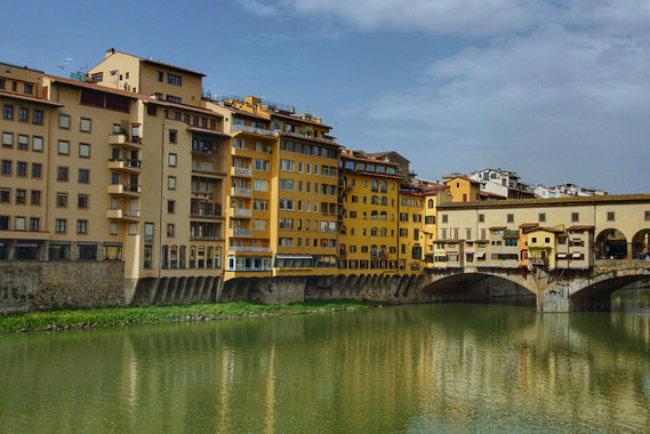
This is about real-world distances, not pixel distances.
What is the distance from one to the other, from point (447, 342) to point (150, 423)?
29.8 meters

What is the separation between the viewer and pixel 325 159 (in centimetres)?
7432

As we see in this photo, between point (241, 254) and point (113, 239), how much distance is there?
41.8ft

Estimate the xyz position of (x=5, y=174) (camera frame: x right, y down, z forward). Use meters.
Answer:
(-25.38, -3.40, 52.78)

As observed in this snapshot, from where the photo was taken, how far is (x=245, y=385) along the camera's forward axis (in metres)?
36.4

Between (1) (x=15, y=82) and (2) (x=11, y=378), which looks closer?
(2) (x=11, y=378)

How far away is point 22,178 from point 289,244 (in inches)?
1075

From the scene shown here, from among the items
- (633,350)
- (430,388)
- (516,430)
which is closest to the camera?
(516,430)

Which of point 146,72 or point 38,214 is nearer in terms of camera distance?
point 38,214

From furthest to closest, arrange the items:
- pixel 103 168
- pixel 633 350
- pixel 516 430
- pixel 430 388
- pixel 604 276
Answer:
pixel 604 276, pixel 103 168, pixel 633 350, pixel 430 388, pixel 516 430

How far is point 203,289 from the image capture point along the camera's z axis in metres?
65.2

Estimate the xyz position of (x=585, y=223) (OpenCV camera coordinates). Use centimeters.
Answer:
(2902, 70, 7292)

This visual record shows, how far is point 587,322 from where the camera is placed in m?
66.1

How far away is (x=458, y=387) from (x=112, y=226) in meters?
36.2

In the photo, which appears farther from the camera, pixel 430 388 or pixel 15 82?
pixel 15 82

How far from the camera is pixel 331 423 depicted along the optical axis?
29632 millimetres

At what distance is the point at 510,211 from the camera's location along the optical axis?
259 ft

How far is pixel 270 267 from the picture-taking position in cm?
6881

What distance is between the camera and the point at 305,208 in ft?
237

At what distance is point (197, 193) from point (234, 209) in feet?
13.6

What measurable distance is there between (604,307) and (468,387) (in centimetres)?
4820

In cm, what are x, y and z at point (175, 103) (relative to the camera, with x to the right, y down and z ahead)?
(-1452, -1103, 6424)

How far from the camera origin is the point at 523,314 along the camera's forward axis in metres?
74.3
